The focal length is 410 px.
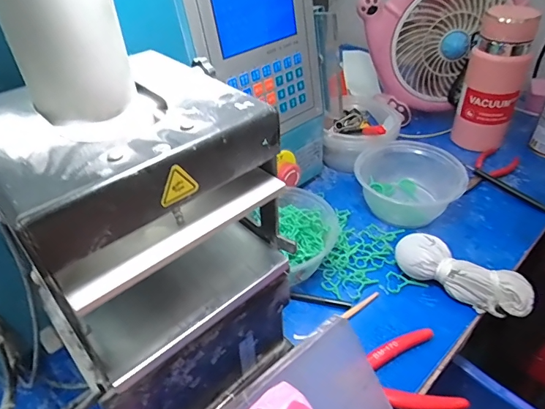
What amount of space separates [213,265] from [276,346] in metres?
0.137

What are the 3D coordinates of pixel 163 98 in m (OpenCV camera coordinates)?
(-0.065, -0.063, 0.243)

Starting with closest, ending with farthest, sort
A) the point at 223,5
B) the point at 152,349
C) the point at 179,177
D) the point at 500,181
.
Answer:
the point at 179,177 → the point at 152,349 → the point at 223,5 → the point at 500,181

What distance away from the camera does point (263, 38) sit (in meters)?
0.438

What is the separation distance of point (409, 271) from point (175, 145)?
32.6 centimetres

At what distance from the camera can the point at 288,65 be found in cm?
47.1

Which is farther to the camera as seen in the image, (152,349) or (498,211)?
(498,211)

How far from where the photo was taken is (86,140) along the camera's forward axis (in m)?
0.209

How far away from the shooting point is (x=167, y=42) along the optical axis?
1.117 ft

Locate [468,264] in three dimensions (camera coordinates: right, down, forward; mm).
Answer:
(202, 62, 420)

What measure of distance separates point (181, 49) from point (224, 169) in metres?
0.182

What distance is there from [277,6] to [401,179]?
0.290m

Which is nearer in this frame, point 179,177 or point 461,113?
point 179,177

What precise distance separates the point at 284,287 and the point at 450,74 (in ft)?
1.649

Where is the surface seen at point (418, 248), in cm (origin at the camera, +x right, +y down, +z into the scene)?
(15.7, 4.7, 43.7)

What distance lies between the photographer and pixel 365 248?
49.1cm

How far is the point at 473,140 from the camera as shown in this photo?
25.88 inches

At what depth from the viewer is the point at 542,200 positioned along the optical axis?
0.547 metres

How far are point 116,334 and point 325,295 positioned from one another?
0.246m

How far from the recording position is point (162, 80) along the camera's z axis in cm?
26.6

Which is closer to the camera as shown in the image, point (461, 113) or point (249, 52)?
point (249, 52)

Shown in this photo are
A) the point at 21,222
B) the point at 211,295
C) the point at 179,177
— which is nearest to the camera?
the point at 21,222

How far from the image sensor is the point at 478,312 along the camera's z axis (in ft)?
1.378
